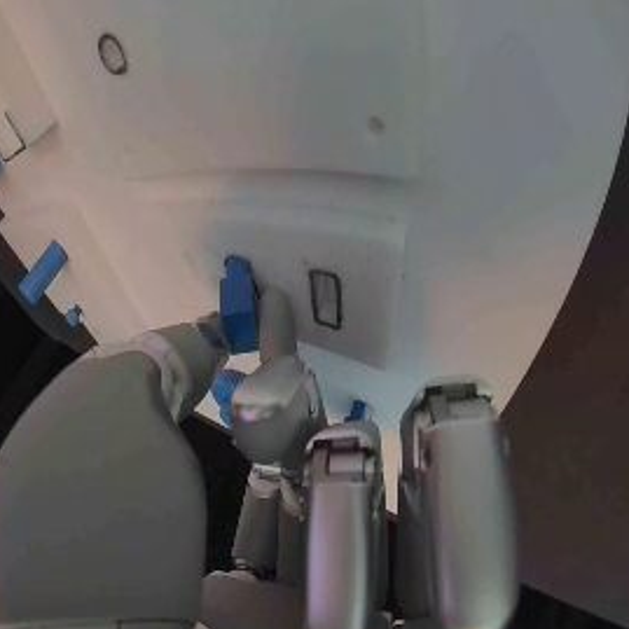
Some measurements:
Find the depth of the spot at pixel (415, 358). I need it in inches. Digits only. 5.2
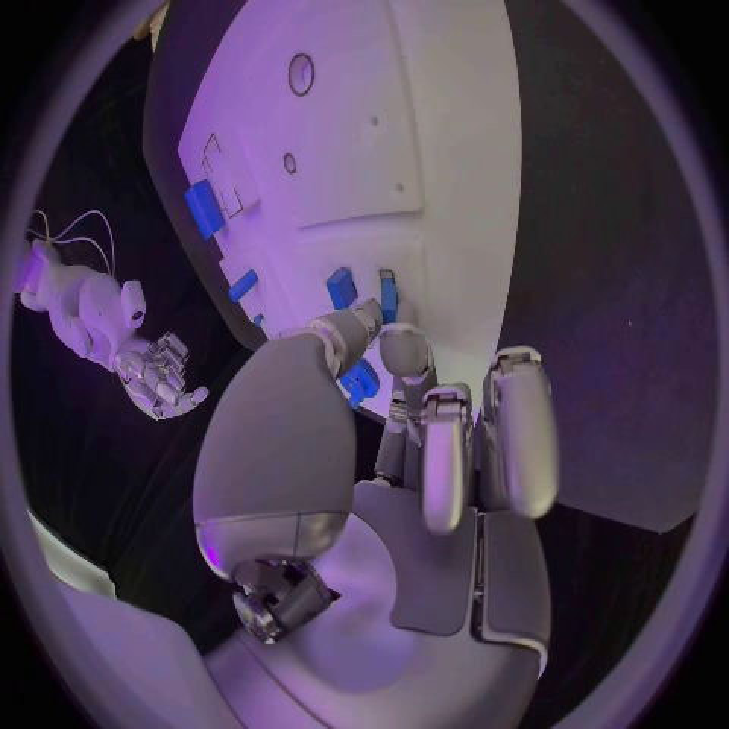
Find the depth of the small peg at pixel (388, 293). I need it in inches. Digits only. 5.2
